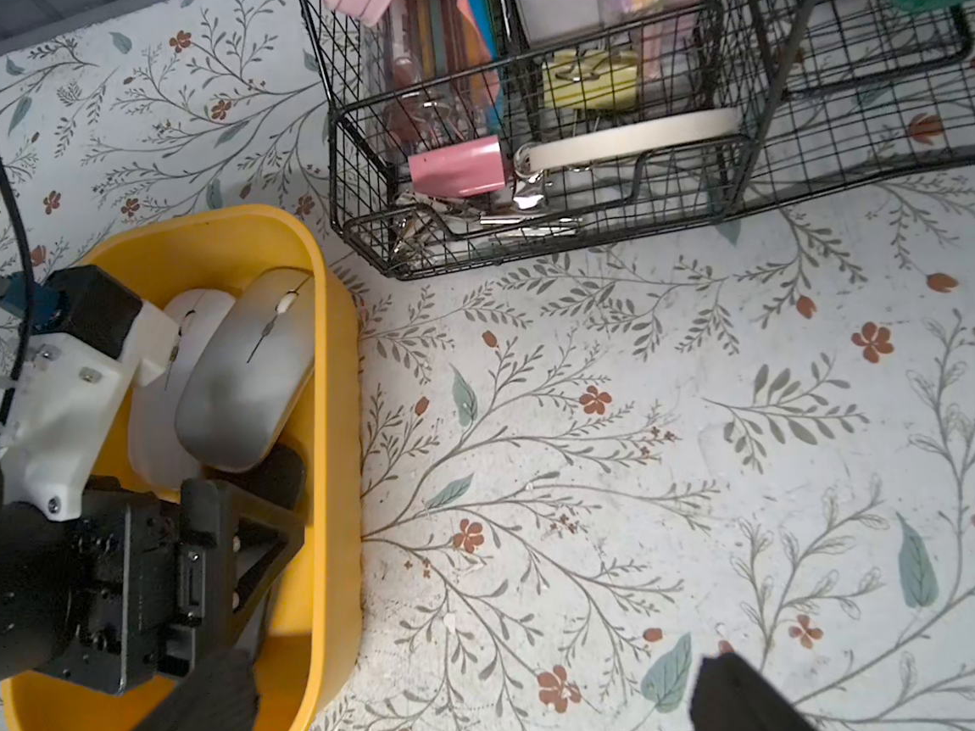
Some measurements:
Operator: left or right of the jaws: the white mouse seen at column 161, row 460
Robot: Left
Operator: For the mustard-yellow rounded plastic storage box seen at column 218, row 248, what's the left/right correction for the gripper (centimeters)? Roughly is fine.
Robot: 14 centimeters to the left
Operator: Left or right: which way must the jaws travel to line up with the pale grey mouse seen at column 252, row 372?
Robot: Left
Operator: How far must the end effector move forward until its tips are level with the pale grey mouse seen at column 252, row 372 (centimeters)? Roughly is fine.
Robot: ~20 centimeters
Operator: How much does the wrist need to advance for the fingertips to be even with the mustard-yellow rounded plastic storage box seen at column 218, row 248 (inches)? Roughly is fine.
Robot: ~9 inches
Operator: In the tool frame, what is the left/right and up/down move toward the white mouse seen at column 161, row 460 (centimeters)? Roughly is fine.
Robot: 18 centimeters to the left, then 10 centimeters down
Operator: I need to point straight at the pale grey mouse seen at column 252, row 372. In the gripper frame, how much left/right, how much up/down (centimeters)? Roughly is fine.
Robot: 12 centimeters to the left, then 5 centimeters down
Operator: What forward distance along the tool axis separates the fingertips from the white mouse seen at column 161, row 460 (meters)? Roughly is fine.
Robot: ~0.20 meters
